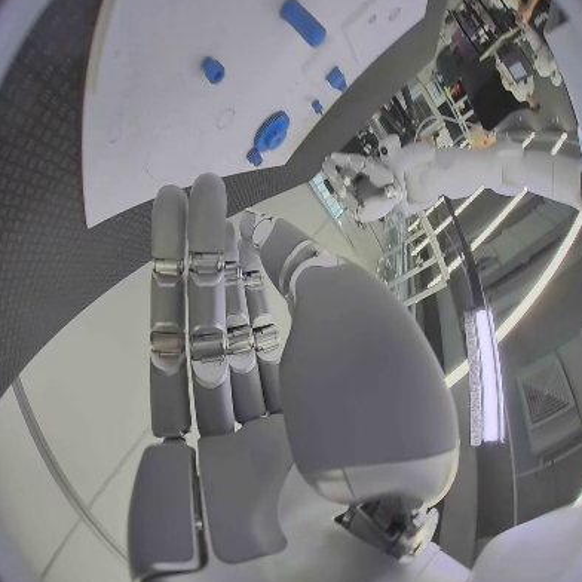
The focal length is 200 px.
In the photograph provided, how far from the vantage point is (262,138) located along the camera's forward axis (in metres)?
0.238

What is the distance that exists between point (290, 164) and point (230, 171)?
0.210 m

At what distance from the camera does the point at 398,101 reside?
59.1 cm

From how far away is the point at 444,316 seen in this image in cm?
205.1

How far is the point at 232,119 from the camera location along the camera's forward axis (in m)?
0.180

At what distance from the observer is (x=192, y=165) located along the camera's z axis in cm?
19.3

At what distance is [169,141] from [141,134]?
3.3 cm

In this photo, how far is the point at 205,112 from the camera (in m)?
0.146

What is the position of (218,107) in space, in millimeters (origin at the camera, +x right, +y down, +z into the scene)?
(-70, -141, 153)

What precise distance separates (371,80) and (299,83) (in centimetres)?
25.8

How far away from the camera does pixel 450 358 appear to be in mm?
1729

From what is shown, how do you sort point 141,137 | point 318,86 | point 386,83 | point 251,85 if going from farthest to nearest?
point 386,83
point 318,86
point 251,85
point 141,137

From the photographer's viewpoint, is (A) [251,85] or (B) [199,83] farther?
(A) [251,85]

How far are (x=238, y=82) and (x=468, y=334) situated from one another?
0.753 meters

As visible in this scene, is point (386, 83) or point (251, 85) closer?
point (251, 85)

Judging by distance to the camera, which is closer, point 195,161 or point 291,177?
point 195,161

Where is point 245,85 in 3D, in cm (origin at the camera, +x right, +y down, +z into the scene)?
(-4.6, -16.0, 15.1)

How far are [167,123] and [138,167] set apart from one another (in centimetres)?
4.0

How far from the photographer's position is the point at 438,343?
6.387ft

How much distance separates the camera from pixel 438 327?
205.4cm

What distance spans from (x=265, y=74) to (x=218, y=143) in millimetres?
80

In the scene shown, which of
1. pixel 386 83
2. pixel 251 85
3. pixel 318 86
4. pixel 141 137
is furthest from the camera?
pixel 386 83

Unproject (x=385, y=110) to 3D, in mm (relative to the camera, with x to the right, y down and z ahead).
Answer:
(391, -614, 649)
